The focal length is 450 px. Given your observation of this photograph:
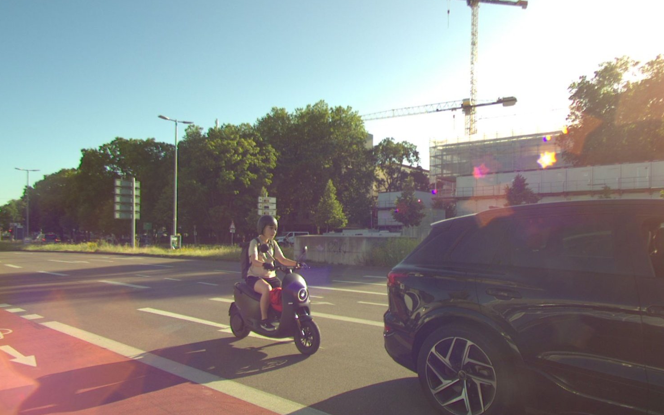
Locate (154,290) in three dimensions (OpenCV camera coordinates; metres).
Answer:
(-4.67, 2.12, 11.87)

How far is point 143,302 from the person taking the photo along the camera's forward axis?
9.83 metres

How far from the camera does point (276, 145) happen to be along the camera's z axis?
71952 millimetres

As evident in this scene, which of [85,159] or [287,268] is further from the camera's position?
[85,159]

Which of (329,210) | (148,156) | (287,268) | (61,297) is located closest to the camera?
(287,268)

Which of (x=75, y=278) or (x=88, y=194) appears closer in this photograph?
(x=75, y=278)

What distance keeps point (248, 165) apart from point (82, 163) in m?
37.2

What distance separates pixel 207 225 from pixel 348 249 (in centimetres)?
5305

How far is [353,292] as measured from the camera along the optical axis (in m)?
10.5

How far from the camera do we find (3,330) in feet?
23.4

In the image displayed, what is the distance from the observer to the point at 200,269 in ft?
59.8

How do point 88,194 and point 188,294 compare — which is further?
point 88,194

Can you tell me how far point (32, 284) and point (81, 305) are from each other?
5557 mm

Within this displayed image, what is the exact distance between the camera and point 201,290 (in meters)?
11.6

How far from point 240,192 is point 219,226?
44.4 ft

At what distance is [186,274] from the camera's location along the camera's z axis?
16.0 m

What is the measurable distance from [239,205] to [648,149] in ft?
163

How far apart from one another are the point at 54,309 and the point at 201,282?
15.8 feet

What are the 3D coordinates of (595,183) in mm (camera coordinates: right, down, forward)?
(26392, -2303, 43980)

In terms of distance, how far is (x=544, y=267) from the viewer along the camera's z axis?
3032 mm

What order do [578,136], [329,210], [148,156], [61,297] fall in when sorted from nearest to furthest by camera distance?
1. [61,297]
2. [329,210]
3. [578,136]
4. [148,156]

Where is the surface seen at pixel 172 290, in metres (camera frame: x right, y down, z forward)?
(-4.14, 2.10, 11.73)

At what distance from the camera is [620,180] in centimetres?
4250
